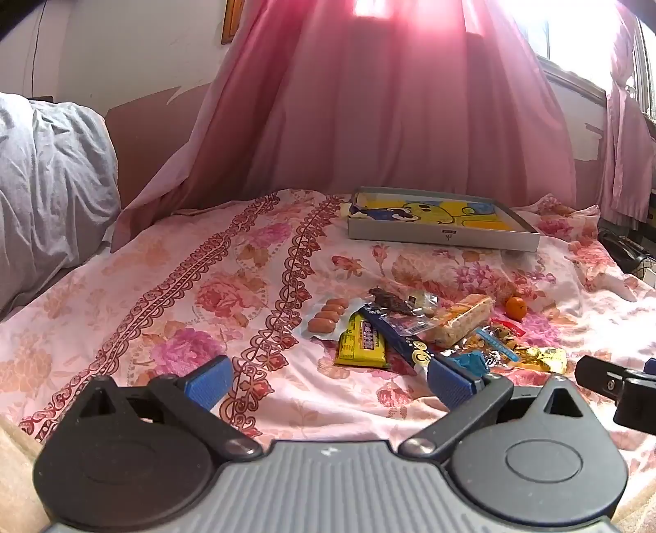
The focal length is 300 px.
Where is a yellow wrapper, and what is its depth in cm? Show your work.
Pixel: (363, 342)
Edge pixels: (340, 338), (384, 341)
Apparent size = √((384 − 340)² + (341 − 338)²) = 44 px
Real size ≈ 5.1 cm
Depth = focal length × real size ÷ apparent size = 300 × 5.1 ÷ 44 = 34.8 cm
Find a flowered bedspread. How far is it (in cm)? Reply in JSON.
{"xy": [185, 287], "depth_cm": 40.1}
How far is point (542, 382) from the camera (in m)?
0.273
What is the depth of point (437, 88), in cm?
63.4
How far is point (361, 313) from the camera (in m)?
0.386
